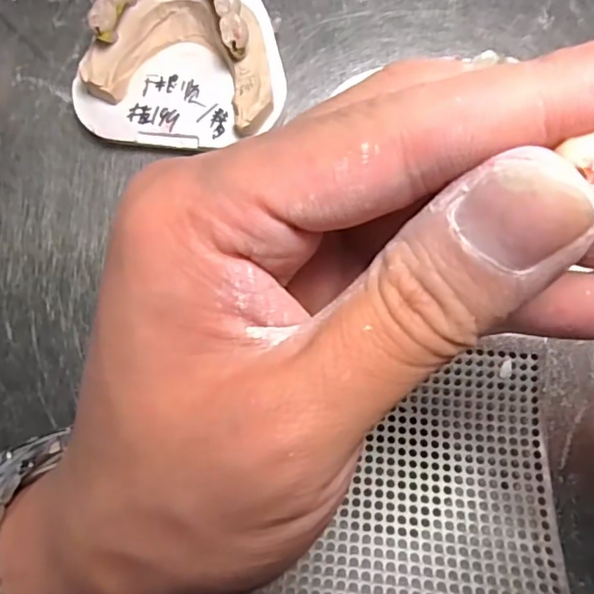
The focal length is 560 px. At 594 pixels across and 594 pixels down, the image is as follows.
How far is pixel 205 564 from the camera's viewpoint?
0.309 ft

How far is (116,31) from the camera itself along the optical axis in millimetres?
197

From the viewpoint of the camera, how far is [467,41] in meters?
0.21

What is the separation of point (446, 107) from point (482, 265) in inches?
0.91

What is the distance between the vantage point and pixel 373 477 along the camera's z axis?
0.602 ft

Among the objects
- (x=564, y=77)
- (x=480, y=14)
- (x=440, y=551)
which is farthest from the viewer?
(x=480, y=14)

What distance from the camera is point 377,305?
88 millimetres

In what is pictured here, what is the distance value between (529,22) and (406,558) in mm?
188

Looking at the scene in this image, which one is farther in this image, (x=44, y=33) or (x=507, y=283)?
(x=44, y=33)

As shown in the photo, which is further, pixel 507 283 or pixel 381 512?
pixel 381 512

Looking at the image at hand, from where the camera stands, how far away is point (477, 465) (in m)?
0.18

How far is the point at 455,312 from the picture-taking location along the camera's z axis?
0.286 feet

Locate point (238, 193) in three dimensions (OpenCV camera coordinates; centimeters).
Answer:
(-0.9, -1.7, 8.8)

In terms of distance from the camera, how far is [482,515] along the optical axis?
177 mm

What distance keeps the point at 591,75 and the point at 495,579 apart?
14.4 cm

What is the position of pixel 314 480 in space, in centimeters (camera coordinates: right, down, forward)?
(0.3, 2.9, 9.0)

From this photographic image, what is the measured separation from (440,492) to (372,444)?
2.5cm

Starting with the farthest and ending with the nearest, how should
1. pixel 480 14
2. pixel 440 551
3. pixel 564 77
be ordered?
pixel 480 14 → pixel 440 551 → pixel 564 77

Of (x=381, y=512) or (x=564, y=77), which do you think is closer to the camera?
(x=564, y=77)

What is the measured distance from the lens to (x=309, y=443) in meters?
0.09

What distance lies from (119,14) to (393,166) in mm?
158

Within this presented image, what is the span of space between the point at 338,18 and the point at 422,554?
189 mm

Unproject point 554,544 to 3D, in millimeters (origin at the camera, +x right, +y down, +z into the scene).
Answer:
(76, 73, 173)
